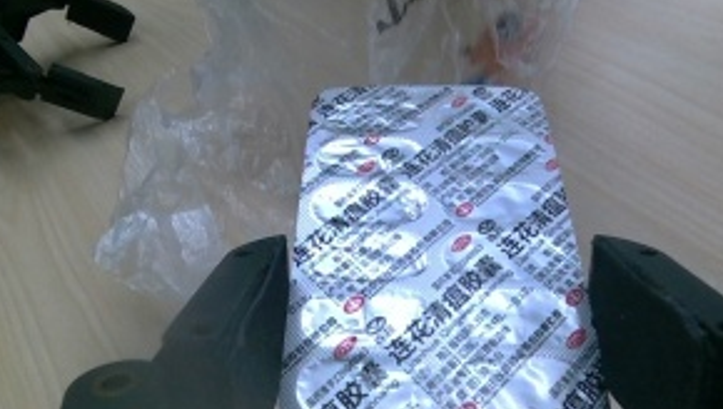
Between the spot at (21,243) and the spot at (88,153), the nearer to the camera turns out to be the spot at (21,243).
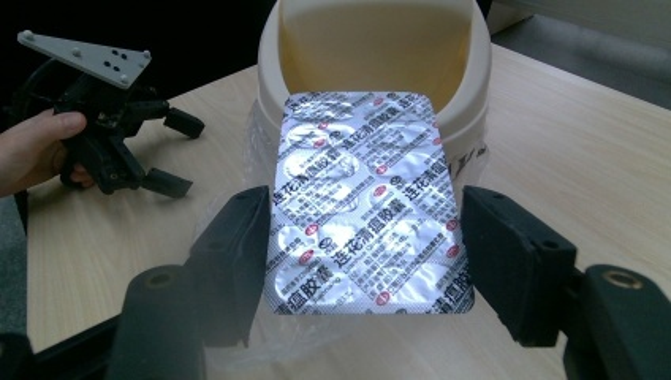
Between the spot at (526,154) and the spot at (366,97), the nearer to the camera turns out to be the spot at (366,97).
